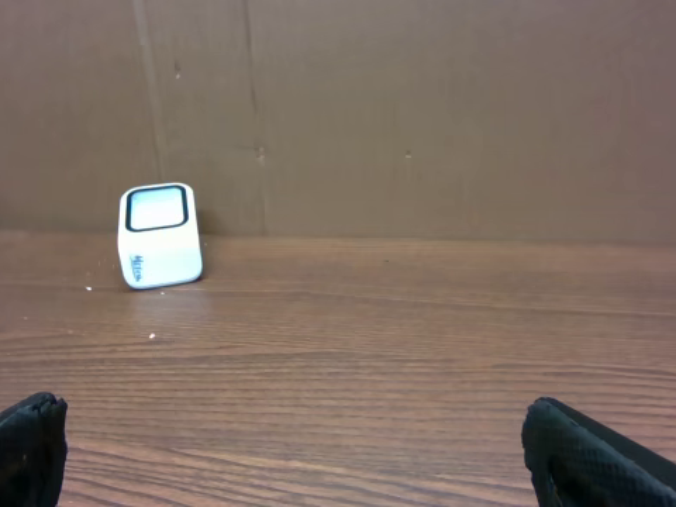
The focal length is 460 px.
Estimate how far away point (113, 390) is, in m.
0.375
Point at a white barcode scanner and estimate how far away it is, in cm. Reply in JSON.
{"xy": [161, 261], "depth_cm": 51.4}
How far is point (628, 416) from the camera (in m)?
0.325
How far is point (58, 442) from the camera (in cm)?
9.3
